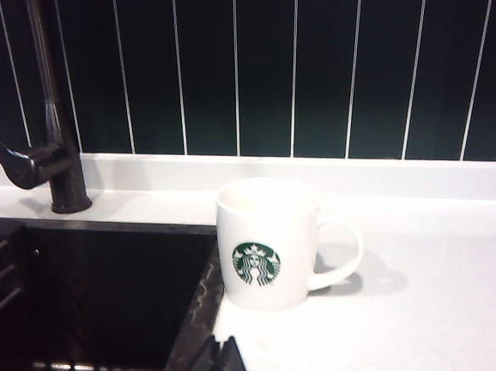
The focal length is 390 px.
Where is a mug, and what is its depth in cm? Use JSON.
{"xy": [269, 218], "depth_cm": 28.3}
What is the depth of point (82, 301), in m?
0.487
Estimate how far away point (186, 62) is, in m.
0.519
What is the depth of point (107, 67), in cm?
53.0
